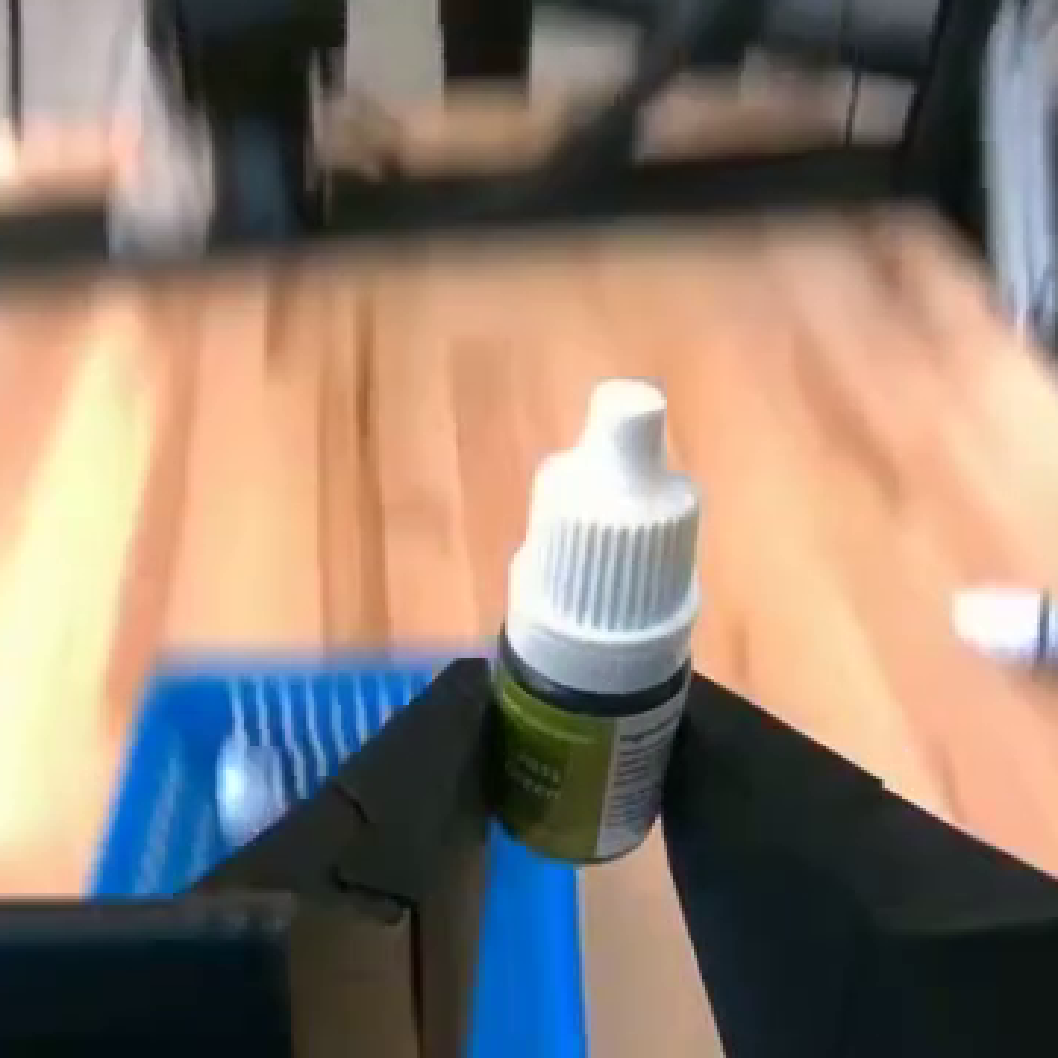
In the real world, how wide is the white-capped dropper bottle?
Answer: 16 millimeters
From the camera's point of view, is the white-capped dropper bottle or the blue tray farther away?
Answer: the blue tray
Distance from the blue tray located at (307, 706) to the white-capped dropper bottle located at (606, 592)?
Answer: 201 millimeters
